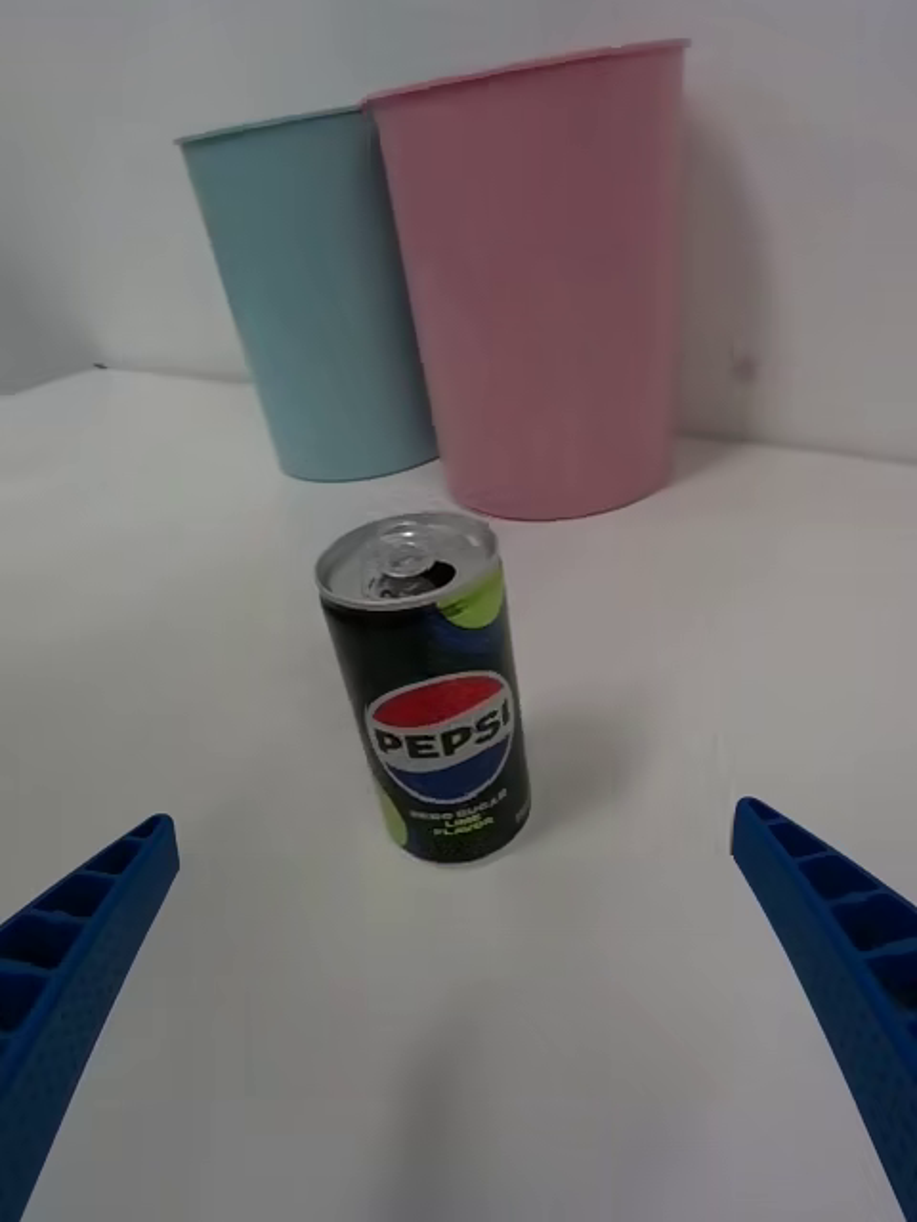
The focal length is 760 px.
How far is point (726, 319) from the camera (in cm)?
47.0
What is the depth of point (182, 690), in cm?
35.0
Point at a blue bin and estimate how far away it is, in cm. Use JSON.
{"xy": [316, 287], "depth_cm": 46.8}
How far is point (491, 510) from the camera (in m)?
0.455
